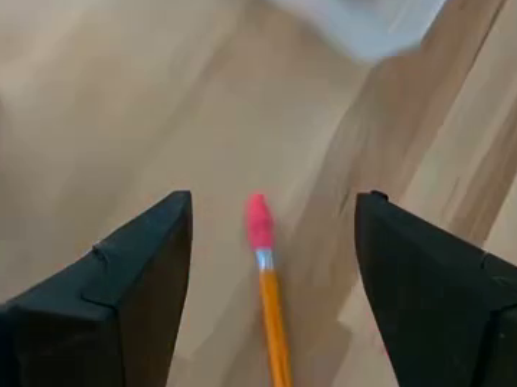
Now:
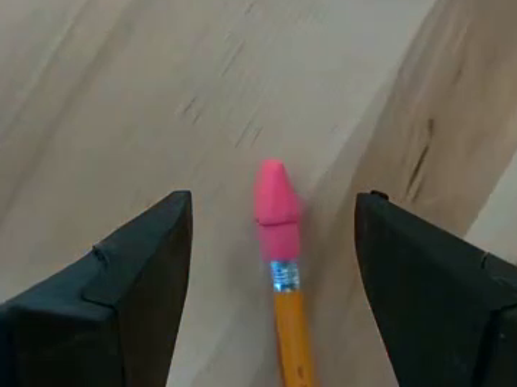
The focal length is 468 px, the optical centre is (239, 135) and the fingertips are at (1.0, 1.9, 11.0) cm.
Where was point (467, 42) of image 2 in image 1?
[366, 135]
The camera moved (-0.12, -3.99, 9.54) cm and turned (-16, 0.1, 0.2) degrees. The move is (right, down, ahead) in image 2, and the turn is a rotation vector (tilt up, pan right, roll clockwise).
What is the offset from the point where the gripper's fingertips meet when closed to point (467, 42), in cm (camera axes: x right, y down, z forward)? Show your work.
Match in image 1: (366, 135)
Lens distortion: small
Without the rotation = (366, 135) rotated by (16, -0.1, -0.2) degrees = (370, 0)
Parallax in x = 370 - 467 = -97 px
Pixels from centre = 370 - 239 = 131 px
Depth = (focal length × move right - pixels from centre × move ahead) / parallax = (468 × (-0.12) - 131 × 9.54) / (-97) = (-56.16 - 1249.74) / (-97) = -1305.9 / (-97) = 13.5 cm
Right of the camera = (x - centre x) × depth / focal length = (467 - 239) × 13.5 / 468 = 6.6 cm
Down from the camera = (y - centre y) × depth / focal length = (42 - 135) × 13.5 / 468 = -2.7 cm
Offset = (right, down, depth) - fingertips = (6.6, -2.7, 13.5) - (1.0, 1.9, 11.0) = (5.6, -4.6, 2.5) cm
Between the fingers? no
